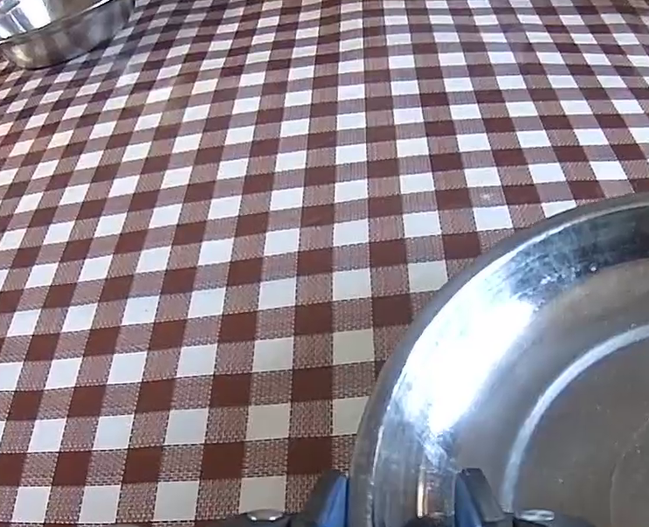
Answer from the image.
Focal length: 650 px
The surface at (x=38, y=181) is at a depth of 36.5 centimeters.
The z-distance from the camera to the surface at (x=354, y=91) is 37.1 centimeters.
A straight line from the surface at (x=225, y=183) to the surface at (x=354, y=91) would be 9.9 centimeters long.
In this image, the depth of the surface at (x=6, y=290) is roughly 30.1 centimeters.
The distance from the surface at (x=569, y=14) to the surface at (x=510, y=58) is 9.3 centimeters.
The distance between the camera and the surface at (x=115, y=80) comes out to 43.8 centimeters.
